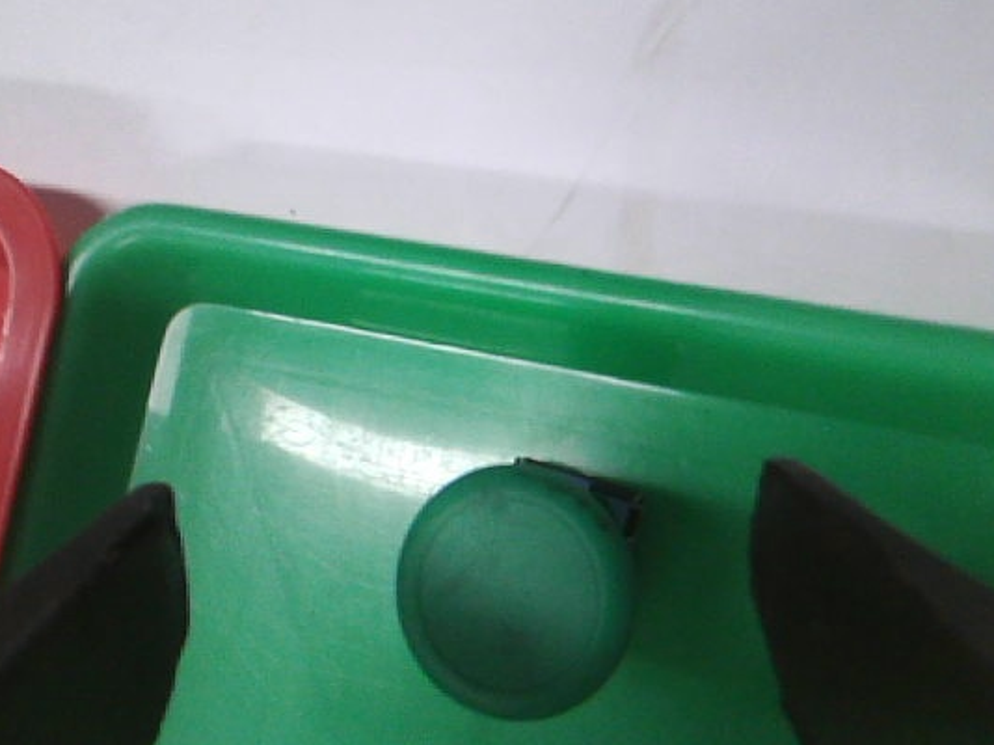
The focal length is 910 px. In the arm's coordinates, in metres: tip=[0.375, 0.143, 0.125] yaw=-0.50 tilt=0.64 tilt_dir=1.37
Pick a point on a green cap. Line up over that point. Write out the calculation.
Green cap: at (520, 589)
Spot straight below the gripper: (522, 539)
Error right in the picture ~ -0.001 m
Error up in the picture ~ -0.007 m
Picture right, in the arm's axes = (cos(yaw), sin(yaw)) = (cos(-0.50), sin(-0.50)) = (0.878, -0.479)
Picture up, in the arm's axes = (-sin(yaw), cos(yaw)) = (0.479, 0.878)
Move = error right * picture right + error up * picture up = -0.001 * (0.878, -0.479) + (-0.007) * (0.479, 0.878) = (-0.004, -0.006) m
Goal = tip + move = (0.375, 0.143) + (-0.004, -0.006) = (0.371, 0.137) m
Length of the move = sqrt((-0.004)**2 + (-0.006)**2) = 0.007 m
Lined up already (within 0.02 m)? 0.007 < 0.02, so yes
